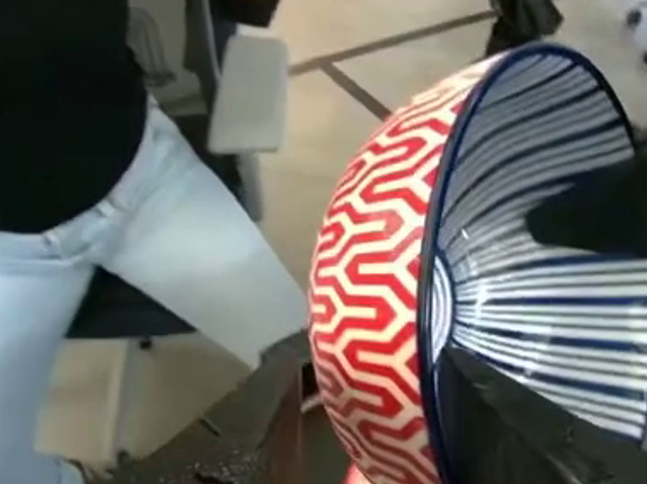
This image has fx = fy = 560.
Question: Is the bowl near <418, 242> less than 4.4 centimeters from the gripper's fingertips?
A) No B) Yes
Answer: B) Yes

